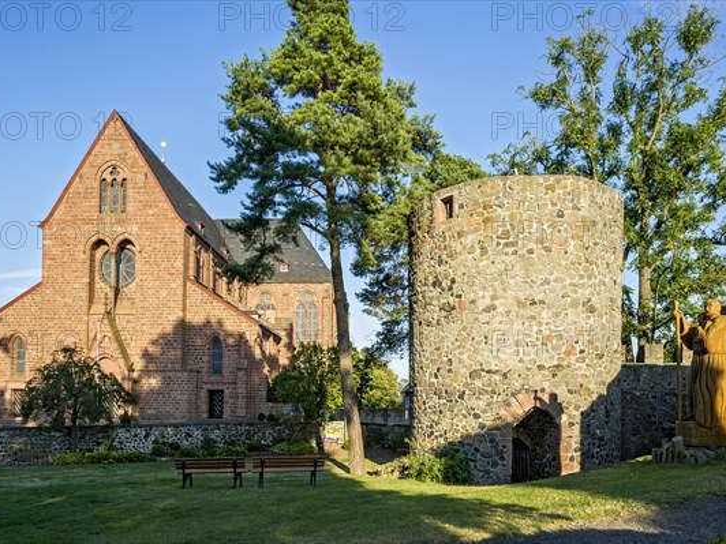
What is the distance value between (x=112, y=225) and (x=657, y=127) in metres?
27.8

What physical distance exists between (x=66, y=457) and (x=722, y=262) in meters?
25.2

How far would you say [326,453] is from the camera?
32262mm

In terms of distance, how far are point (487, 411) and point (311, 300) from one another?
47034 mm

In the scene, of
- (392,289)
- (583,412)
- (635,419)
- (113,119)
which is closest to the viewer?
(583,412)

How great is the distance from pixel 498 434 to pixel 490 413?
51cm

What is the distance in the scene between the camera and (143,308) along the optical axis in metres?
40.1

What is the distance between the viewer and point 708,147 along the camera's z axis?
1111 inches

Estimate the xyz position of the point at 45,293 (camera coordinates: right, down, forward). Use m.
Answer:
(-16.91, 1.16, 40.04)

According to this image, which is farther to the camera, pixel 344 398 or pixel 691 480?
pixel 344 398

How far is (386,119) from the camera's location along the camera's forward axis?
22.7m

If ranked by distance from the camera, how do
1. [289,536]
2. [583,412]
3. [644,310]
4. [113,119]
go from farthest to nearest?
1. [113,119]
2. [644,310]
3. [583,412]
4. [289,536]

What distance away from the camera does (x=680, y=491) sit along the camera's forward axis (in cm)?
1251

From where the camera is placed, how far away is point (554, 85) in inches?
1249

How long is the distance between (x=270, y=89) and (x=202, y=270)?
2325cm

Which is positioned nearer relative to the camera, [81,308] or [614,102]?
[614,102]

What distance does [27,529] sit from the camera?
12677 millimetres

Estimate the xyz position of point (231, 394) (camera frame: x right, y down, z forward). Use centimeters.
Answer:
(-703, 655, 4021)

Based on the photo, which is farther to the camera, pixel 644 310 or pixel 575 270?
pixel 644 310

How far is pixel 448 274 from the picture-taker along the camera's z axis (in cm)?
1905

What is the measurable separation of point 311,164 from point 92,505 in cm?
1178

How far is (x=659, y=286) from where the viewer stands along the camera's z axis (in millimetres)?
28760

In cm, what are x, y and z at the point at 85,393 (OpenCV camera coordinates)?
(-1049, 459, 2838)
